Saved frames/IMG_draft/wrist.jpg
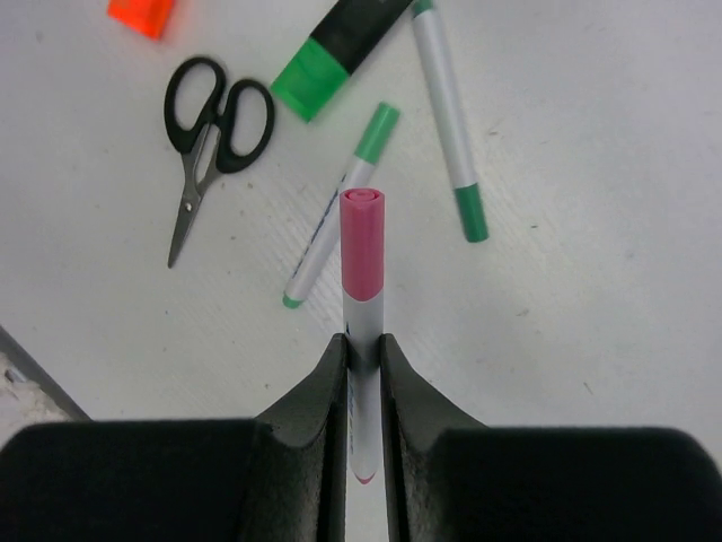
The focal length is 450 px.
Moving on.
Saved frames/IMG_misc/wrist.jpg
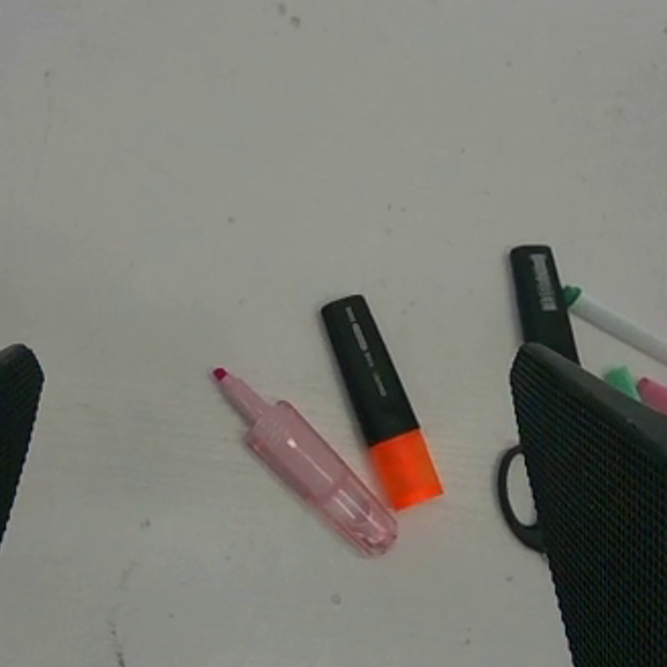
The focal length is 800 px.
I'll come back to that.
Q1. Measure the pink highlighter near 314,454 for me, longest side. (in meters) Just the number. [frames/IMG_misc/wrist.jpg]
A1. 0.115

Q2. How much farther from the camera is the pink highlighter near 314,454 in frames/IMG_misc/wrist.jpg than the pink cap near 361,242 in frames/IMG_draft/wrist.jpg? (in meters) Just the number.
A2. 0.239

